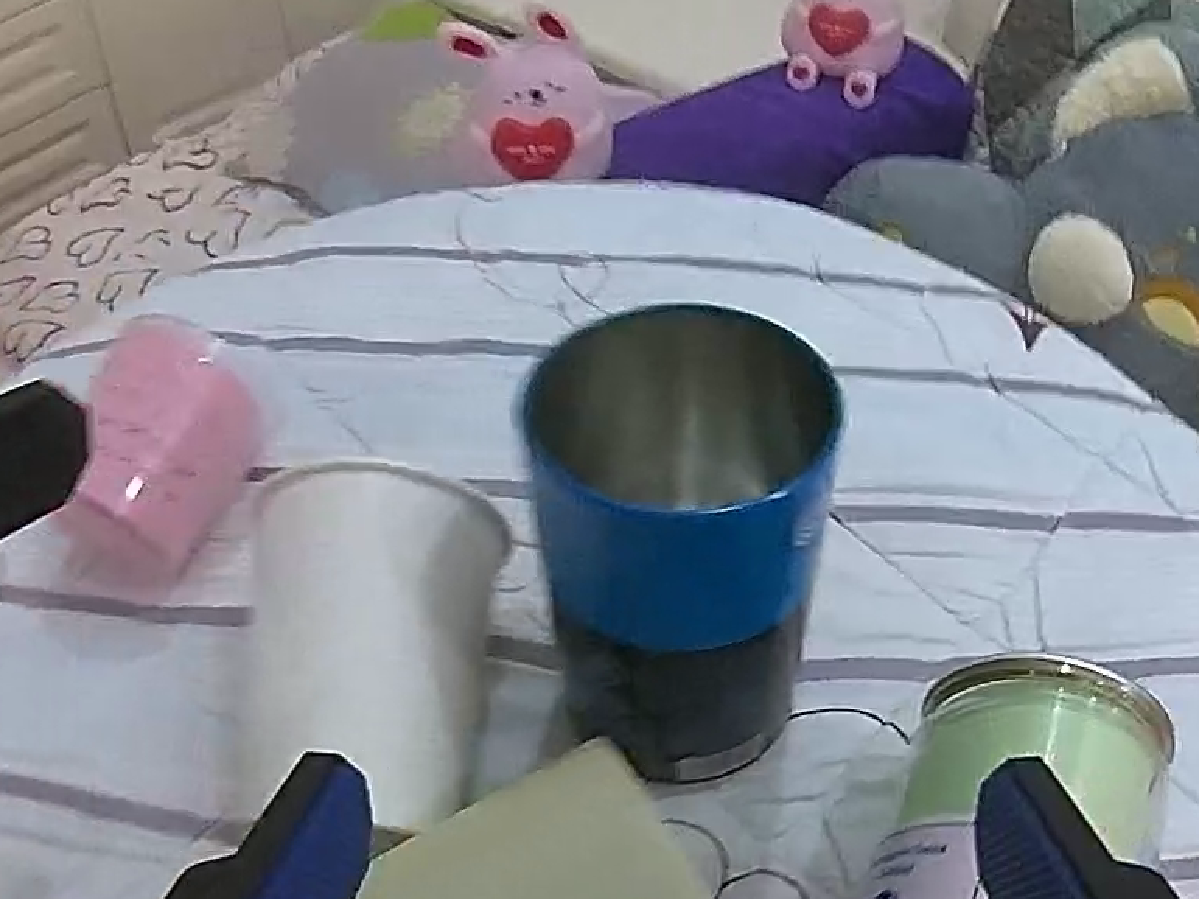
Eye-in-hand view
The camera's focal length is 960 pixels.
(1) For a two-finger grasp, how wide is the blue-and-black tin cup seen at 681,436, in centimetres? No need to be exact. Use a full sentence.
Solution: The blue-and-black tin cup seen at 681,436 is approximately 6 centimetres in width.
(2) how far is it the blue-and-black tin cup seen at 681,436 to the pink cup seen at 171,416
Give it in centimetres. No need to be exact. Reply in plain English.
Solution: Straight-line distance, the blue-and-black tin cup seen at 681,436 to the pink cup seen at 171,416: 16 centimetres.
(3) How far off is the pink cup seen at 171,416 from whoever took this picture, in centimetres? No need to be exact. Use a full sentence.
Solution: The z-distance from the camera to the pink cup seen at 171,416 is 26 centimetres.
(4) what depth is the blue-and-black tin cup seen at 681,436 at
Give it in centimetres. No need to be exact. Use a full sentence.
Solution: The blue-and-black tin cup seen at 681,436 sits 21 centimetres from the camera.
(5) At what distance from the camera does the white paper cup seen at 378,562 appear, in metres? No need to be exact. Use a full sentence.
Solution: Relative to the camera, the white paper cup seen at 378,562 sits at a depth of 0.21 metres.
